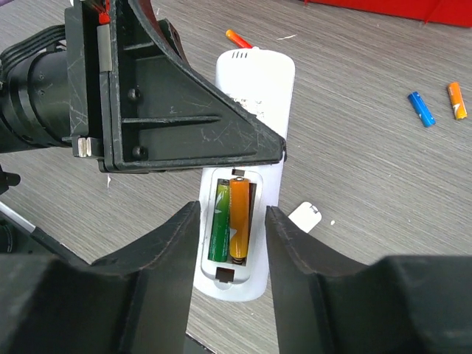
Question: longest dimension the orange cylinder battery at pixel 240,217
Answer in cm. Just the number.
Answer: 4.3

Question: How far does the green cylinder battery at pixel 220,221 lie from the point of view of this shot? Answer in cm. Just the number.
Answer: 15.3

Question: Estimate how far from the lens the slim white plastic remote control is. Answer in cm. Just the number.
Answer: 15.1

